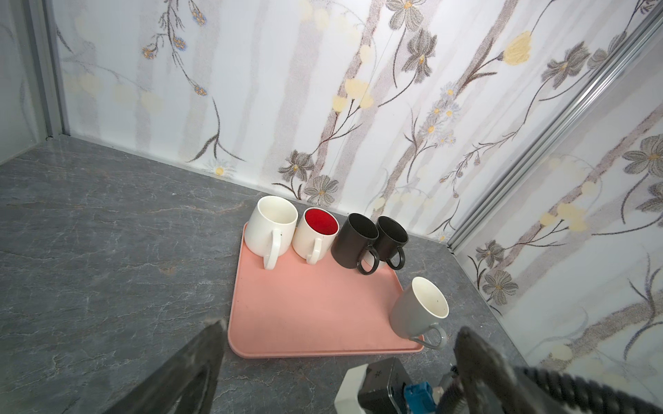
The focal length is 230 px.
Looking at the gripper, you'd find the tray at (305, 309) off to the left in this shot.
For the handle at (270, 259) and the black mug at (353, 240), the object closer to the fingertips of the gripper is the handle.
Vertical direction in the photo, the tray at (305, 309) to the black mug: up.
